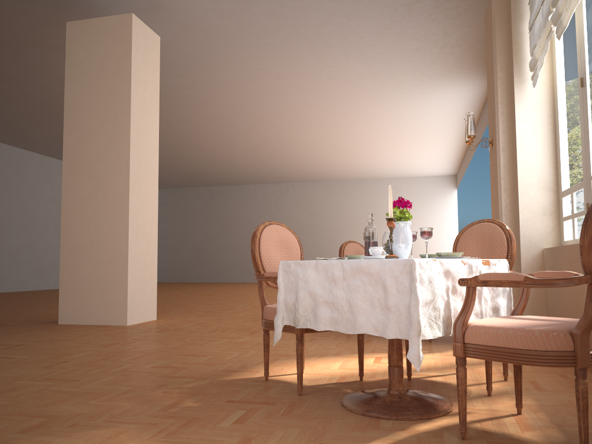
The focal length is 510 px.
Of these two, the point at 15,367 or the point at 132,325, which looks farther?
the point at 132,325

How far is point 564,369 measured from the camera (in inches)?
126

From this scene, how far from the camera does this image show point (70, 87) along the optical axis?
612cm

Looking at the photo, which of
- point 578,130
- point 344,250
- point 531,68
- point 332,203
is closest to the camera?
point 578,130

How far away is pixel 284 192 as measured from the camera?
814 inches

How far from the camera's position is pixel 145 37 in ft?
20.6

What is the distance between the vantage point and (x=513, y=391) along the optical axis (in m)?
2.65

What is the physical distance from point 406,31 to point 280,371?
583 cm

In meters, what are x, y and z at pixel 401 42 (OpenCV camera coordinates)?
(1.59, -2.80, 7.72)

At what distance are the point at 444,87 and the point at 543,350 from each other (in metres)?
8.76

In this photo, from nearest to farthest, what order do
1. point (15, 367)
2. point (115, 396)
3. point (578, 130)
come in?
point (115, 396) < point (15, 367) < point (578, 130)

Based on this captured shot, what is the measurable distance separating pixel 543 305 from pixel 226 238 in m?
17.1

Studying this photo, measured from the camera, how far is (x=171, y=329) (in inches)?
210

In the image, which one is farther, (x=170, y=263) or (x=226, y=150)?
(x=170, y=263)

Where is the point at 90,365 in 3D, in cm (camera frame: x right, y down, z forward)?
(-138, 92, 343)

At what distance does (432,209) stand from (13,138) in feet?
45.6

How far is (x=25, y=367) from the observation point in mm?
3372

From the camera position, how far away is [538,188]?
4.86m

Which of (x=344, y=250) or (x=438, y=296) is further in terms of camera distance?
(x=344, y=250)

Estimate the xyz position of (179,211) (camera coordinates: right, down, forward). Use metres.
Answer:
(-4.93, -0.69, 21.70)

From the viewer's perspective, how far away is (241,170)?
18007mm

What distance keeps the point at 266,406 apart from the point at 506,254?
1.61 metres

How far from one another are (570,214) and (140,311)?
462 centimetres
